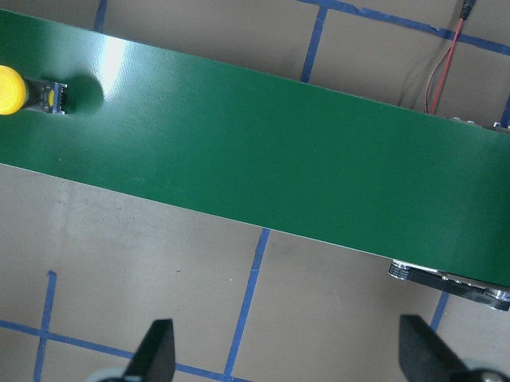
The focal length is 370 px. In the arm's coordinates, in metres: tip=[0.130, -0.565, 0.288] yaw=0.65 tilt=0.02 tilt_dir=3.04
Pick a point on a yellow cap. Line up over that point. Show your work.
Yellow cap: pixel (13, 87)
Where the gripper would land: (272, 227)
Gap right in the image ≈ -0.212 m
Gap up in the image ≈ 0.134 m
Image right, in the arm's axes = (cos(yaw), sin(yaw)) = (cos(0.65), sin(0.65)) = (0.796, 0.605)
Image up, in the arm's axes = (-sin(yaw), cos(yaw)) = (-0.605, 0.796)
Move = gap right · image right + gap up · image up = -0.212 · (0.796, 0.605) + 0.134 · (-0.605, 0.796) = (-0.250, -0.022) m
New position = tip + move = (0.130, -0.565) + (-0.250, -0.022) = (-0.120, -0.587) m
Distance to move = √((-0.250)² + (-0.022)²) = 0.251 m
Lined up before the move (within 0.02 m)? 0.251 ≥ 0.02, so no
